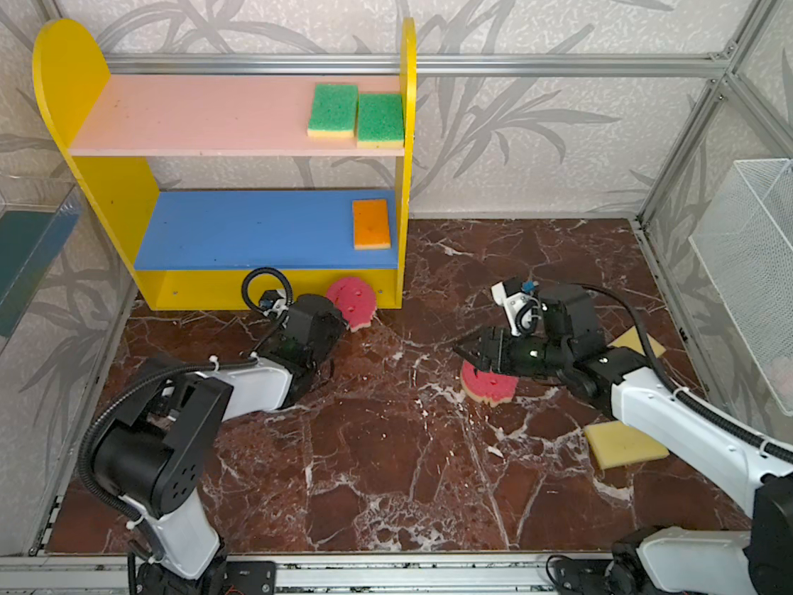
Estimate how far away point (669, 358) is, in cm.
100.4
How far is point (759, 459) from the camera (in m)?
0.461
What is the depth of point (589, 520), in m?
0.819
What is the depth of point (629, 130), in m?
1.107
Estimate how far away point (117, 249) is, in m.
0.928
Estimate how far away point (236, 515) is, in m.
0.821
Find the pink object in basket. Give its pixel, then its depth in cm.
(790, 380), 74.2 cm
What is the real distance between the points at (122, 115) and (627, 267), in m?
1.037
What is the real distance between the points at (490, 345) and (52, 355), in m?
0.758
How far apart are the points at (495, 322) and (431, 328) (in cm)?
13.2
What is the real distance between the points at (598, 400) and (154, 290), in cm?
84.7
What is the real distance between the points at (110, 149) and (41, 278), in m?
0.204
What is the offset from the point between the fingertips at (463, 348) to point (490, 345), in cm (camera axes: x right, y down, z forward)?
2.6, -1.8, -8.5
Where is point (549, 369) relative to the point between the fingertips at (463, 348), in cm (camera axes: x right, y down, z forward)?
9.7, 0.8, -12.9
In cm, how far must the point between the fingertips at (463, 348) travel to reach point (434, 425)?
16.8
